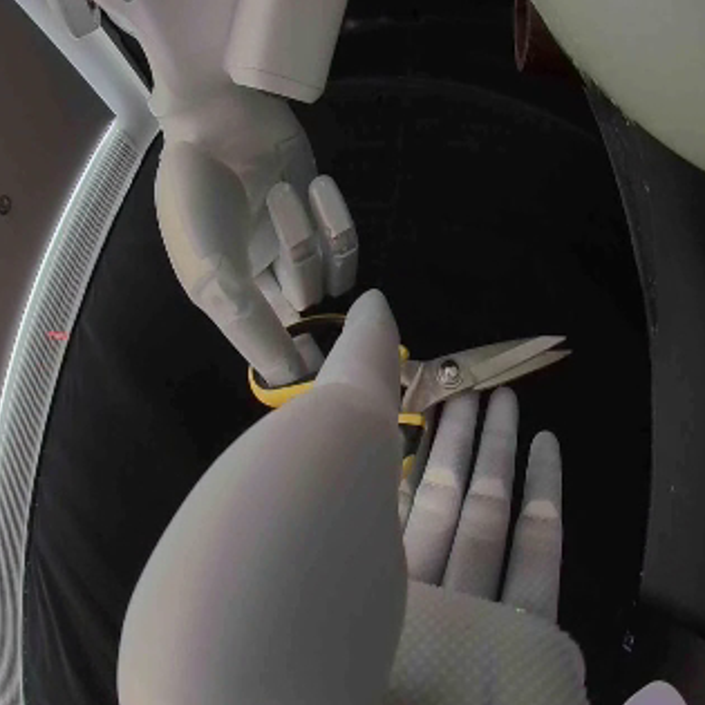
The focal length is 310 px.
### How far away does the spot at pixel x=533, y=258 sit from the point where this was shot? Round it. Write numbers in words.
Twenty-one inches

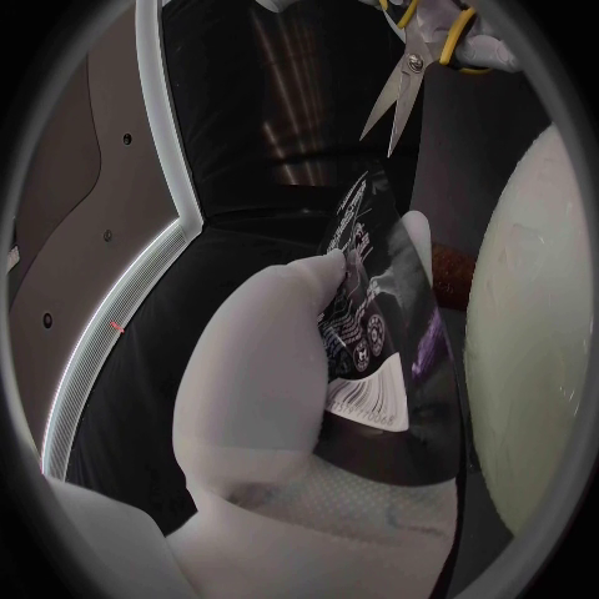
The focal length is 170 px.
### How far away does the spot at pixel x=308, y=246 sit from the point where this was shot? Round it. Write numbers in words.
Thirty-nine inches

